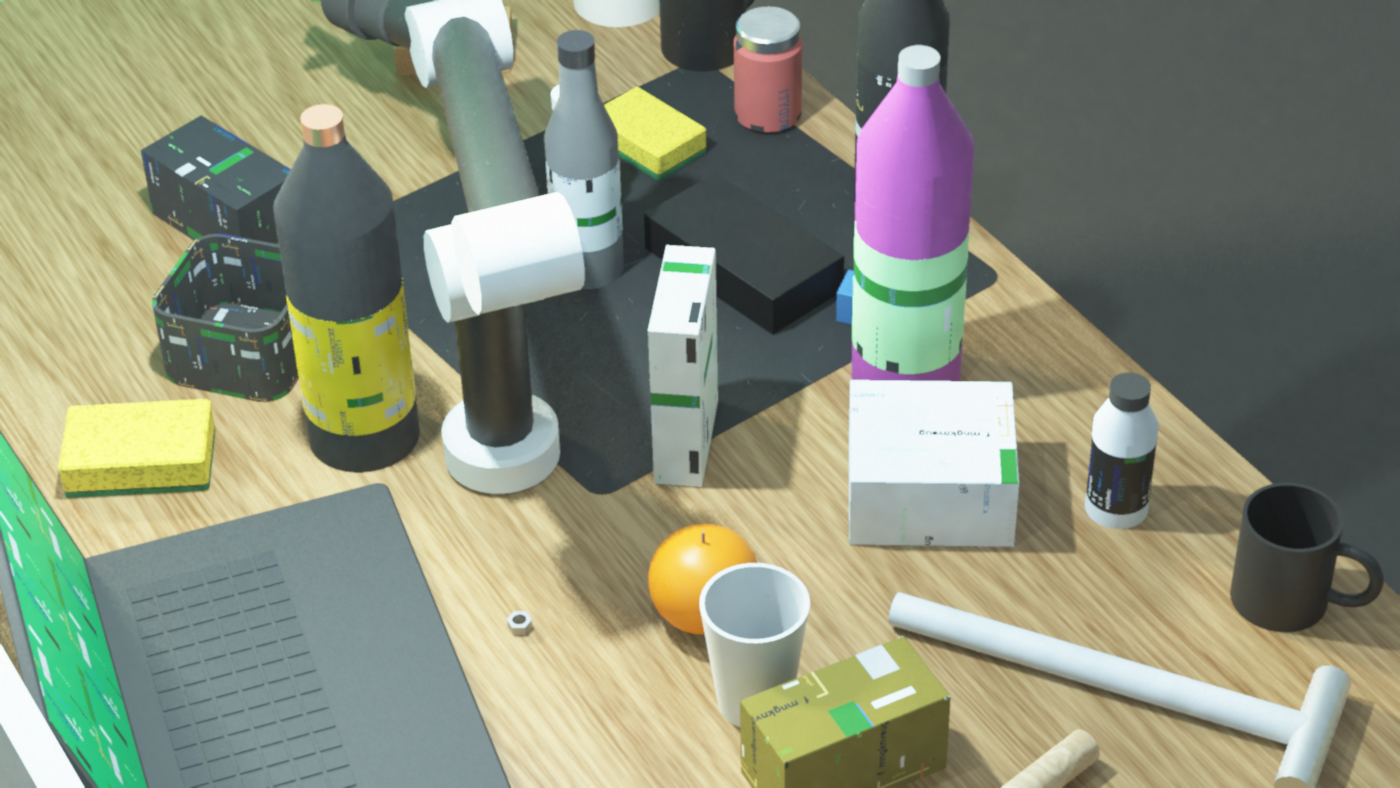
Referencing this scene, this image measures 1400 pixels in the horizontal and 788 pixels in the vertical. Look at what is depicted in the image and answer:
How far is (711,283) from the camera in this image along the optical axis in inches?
82.44

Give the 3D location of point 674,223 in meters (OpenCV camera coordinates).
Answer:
(-0.021, -0.143, 2.316)

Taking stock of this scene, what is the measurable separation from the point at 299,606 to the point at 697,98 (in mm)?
709

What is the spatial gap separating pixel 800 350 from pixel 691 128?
0.28 meters

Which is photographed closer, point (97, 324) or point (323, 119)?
point (323, 119)

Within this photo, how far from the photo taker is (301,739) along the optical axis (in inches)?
76.09

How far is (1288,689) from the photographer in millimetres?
1968

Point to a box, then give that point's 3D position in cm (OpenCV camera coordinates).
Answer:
(932, 463), at (17.3, 5.2, 205.2)

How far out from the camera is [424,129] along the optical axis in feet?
8.16

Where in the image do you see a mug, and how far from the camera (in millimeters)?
[1293,559], 1960 millimeters

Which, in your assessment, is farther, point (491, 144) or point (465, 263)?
point (491, 144)

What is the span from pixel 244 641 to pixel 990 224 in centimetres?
166.5

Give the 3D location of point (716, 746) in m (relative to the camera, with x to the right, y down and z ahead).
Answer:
(0.012, 0.248, 1.938)

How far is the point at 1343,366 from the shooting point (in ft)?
10.67

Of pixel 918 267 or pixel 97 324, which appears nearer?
pixel 918 267

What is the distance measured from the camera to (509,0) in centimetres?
264.1

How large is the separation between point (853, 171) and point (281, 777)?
817mm

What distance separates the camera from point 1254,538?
1.97 metres

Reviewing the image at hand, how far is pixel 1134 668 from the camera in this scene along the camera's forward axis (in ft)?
6.40
